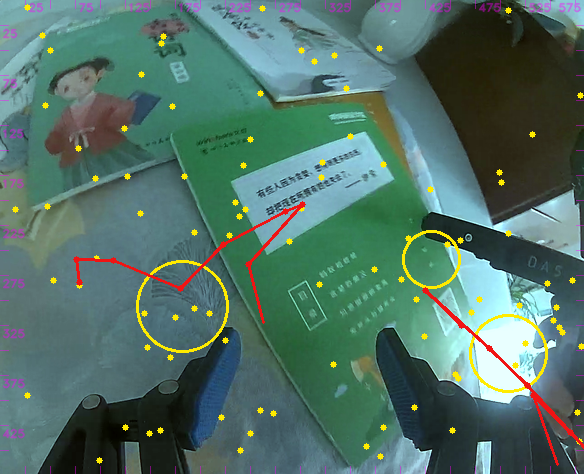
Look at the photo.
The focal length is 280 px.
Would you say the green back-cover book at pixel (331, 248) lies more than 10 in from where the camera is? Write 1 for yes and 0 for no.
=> 0
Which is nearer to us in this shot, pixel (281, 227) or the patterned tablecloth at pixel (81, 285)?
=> the patterned tablecloth at pixel (81, 285)
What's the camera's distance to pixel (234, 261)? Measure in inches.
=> 6.3 in
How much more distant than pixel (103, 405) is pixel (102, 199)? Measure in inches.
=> 3.1 in
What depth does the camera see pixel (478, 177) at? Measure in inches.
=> 13.6 in
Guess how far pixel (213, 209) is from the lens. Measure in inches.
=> 6.4 in
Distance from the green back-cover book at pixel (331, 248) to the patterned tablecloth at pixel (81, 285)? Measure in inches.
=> 6.3 in
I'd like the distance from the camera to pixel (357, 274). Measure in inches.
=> 7.4 in
